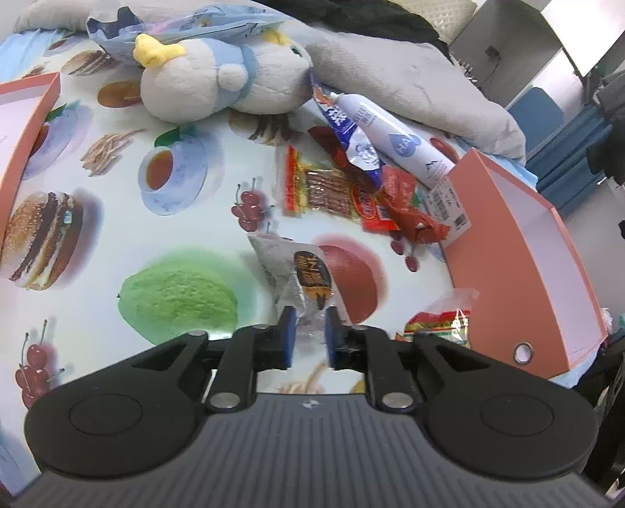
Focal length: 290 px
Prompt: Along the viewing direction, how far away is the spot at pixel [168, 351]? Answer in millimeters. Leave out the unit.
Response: 83

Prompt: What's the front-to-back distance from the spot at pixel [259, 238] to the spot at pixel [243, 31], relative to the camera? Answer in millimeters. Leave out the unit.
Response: 38

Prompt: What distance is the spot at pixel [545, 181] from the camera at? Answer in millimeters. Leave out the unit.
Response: 1859

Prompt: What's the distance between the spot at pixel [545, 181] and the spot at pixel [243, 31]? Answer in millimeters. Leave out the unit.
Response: 2623

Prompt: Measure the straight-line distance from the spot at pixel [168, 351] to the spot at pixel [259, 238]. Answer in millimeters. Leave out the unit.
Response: 149

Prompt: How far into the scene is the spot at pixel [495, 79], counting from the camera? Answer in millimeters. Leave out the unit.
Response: 1571

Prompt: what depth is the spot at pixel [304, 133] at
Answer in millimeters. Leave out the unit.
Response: 375

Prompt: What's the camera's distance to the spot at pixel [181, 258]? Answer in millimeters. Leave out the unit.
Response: 218

